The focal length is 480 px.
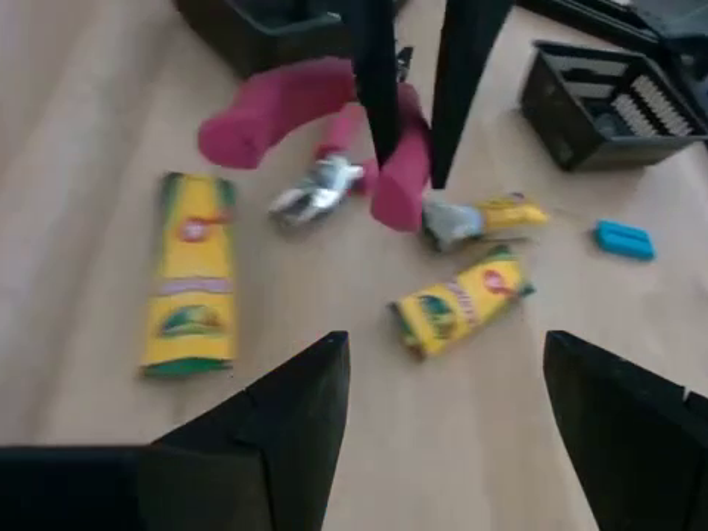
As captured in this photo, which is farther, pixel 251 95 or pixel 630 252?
pixel 630 252

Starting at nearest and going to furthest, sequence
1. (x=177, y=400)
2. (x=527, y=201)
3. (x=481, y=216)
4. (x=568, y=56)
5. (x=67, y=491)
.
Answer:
(x=67, y=491), (x=177, y=400), (x=481, y=216), (x=527, y=201), (x=568, y=56)

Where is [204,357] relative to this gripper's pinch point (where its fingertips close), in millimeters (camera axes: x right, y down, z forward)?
(-82, 18, 94)

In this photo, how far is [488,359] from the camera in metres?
0.265

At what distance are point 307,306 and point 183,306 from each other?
63 millimetres

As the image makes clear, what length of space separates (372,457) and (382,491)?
0.015 meters

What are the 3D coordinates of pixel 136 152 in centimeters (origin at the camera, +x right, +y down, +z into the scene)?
(-11.6, -6.0, 26.9)

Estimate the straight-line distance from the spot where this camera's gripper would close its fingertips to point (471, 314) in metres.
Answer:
0.151

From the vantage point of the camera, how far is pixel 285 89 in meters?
0.148

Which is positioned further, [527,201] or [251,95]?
[527,201]

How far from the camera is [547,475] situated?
9.35 inches

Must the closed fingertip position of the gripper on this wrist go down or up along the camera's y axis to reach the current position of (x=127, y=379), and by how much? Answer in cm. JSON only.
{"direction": "down", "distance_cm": 2.8}

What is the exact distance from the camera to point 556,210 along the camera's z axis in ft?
1.167

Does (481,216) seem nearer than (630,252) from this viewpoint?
Yes

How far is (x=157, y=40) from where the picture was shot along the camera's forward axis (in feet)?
1.051

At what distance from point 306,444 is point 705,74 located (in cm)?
77.5

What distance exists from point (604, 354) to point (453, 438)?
16.2 centimetres

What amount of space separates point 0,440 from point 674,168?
54.8cm

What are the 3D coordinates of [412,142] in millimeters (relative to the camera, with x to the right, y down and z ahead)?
(18, -37, 143)

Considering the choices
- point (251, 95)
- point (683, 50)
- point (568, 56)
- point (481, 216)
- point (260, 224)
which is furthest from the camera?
point (683, 50)

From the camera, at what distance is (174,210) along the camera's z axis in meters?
0.235

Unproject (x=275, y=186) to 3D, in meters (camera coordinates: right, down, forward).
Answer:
(-0.045, -0.046, 0.285)

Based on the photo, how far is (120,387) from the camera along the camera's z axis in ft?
0.673

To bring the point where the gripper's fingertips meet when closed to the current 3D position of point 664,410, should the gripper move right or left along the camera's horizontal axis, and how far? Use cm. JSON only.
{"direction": "right", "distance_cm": 2.3}

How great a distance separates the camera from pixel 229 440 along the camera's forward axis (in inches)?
2.43

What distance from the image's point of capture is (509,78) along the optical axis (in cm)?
43.9

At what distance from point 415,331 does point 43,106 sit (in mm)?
227
